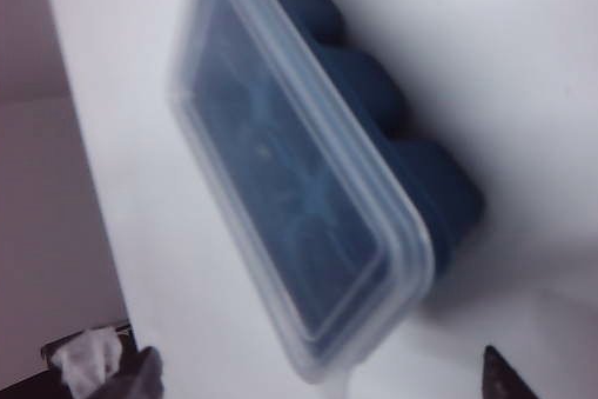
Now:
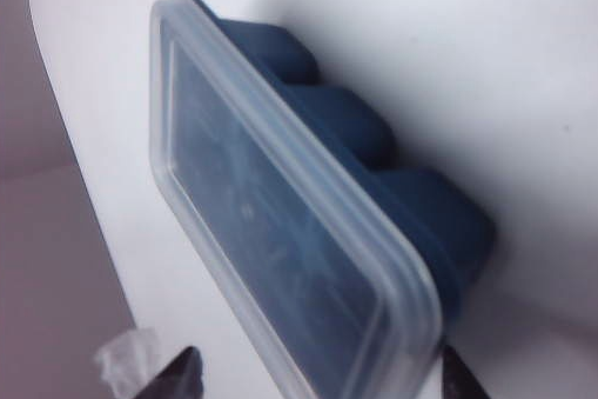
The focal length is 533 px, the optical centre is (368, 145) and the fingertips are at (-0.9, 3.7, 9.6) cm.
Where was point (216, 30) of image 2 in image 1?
out of view
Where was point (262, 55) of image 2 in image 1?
[299, 10]
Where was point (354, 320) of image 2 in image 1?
[347, 262]
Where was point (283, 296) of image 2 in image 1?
[284, 232]
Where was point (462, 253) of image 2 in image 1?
[456, 222]
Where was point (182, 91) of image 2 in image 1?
[214, 28]
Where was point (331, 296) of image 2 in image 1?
[330, 239]
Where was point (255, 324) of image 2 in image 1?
[253, 252]
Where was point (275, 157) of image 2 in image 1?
[301, 108]
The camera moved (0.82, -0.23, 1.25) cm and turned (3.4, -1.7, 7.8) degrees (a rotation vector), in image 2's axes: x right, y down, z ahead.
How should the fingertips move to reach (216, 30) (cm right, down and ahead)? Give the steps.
Same point in image 1: out of view, so can't triangulate
Depth by eye ≈ 13.5 cm
Right of the camera = (x - centre x) × depth / focal length = (216 - 368) × 13.5 / 533 = -3.8 cm
Down from the camera = (y - centre y) × depth / focal length = (30 - 145) × 13.5 / 533 = -2.9 cm
Offset = (right, down, depth) - fingertips = (-3.8, -2.9, 13.5) - (-0.9, 3.7, 9.6) = (-2.9, -6.6, 3.9) cm
Between the fingers? no
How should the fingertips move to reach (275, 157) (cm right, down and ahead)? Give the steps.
Same point in image 1: (301, 108)
Lens distortion: small
With the camera's turn undone = (301, 108) rotated by (-3.4, 1.7, -7.8) degrees = (315, 148)
Parallax in x = 315 - 275 = 40 px
Pixels from centre = 315 - 368 = -53 px
Depth = (focal length × move right - pixels from centre × move ahead) / parallax = (533 × 0.82 - (-53) × 1.25) / 40 = (437.06 - (-66.25)) / 40 = 503.31 / 40 = 12.6 cm
Right of the camera = (x - centre x) × depth / focal length = (275 - 368) × 12.6 / 533 = -2.2 cm
Down from the camera = (y - centre y) × depth / focal length = (157 - 145) × 12.6 / 533 = 0.3 cm
Offset = (right, down, depth) - fingertips = (-2.2, 0.3, 12.6) - (-0.9, 3.7, 9.6) = (-1.3, -3.4, 3.0) cm
Between the fingers? no
